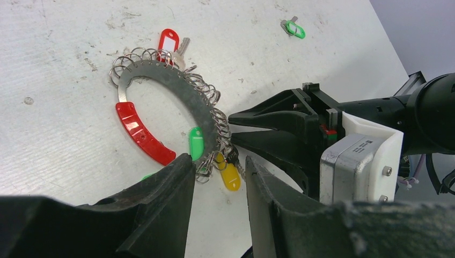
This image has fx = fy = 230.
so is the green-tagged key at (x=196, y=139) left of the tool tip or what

yes

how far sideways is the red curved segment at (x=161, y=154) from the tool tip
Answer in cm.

6.1 centimeters left

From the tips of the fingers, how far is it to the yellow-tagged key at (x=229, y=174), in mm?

128 millimeters

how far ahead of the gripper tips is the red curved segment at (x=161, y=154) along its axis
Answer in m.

0.049 meters

